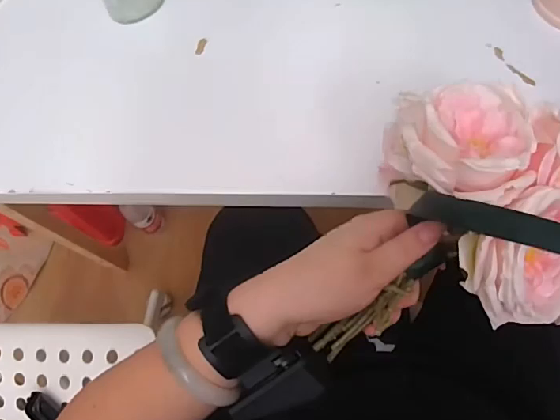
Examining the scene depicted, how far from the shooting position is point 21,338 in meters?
0.742

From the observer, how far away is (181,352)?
0.982ft

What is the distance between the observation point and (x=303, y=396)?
306 millimetres

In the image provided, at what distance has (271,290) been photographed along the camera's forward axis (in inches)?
11.67

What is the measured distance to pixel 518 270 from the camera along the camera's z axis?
216 mm

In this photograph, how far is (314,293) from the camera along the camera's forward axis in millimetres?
294

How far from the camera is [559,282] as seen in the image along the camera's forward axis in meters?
0.244

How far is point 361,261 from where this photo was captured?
0.295 meters

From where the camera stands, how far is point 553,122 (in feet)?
0.788
